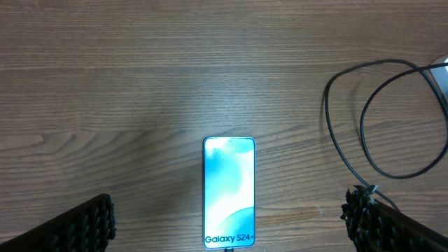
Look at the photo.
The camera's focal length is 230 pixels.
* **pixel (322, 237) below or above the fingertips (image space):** below
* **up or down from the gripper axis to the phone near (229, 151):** down
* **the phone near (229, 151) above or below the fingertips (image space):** above
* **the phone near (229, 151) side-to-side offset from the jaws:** right 7 millimeters
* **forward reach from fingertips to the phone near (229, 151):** 209 millimeters
